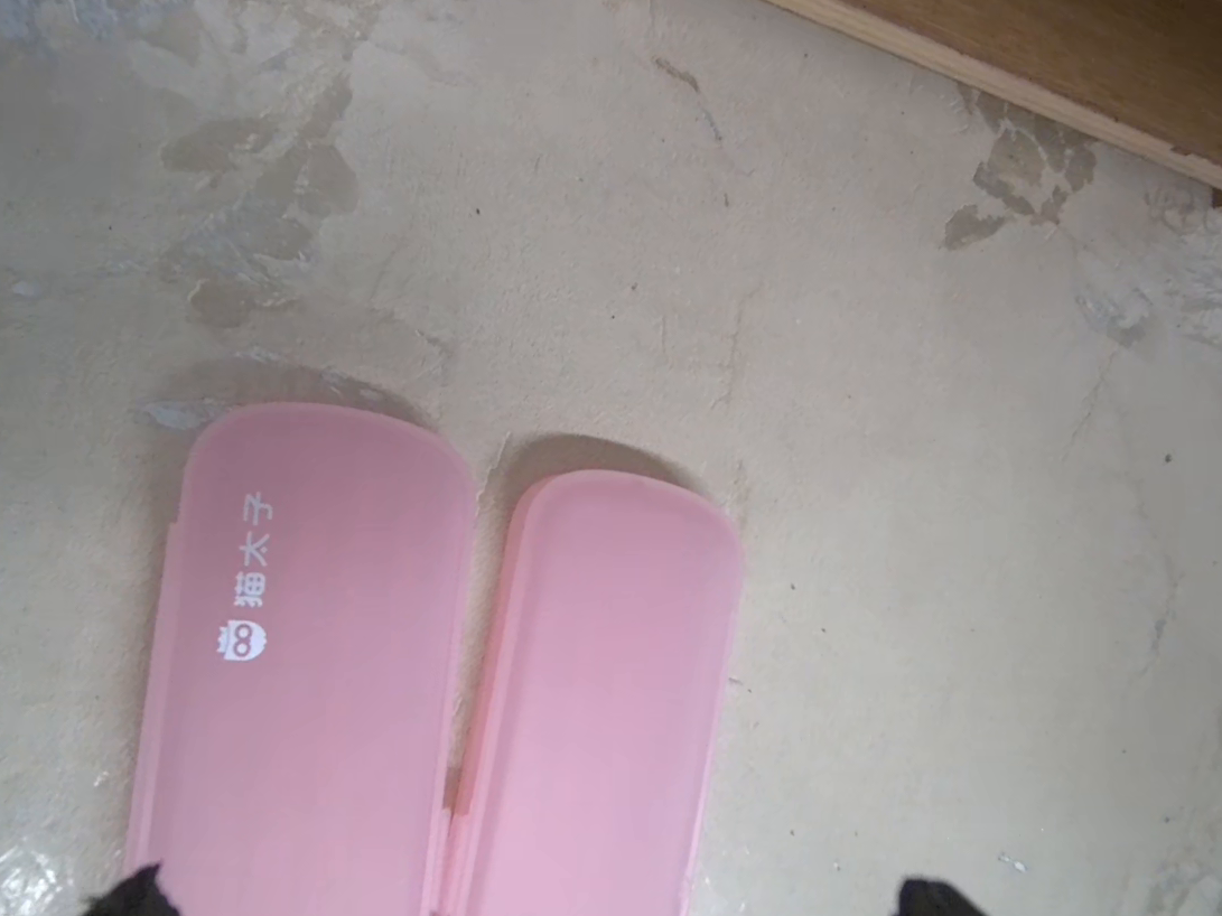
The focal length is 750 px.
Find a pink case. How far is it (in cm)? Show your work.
Location: (319, 545)
Edge pixels: (136, 784), (442, 815)
Apparent size = √((442 - 136)² + (815 - 784)²) = 308 px
True size ≈ 7.4 cm
Distance from the camera = focal length × true size / apparent size = 750 × 7.4 / 308 = 18.0 cm
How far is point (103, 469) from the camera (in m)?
0.19
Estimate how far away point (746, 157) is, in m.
0.26
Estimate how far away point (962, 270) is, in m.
0.29
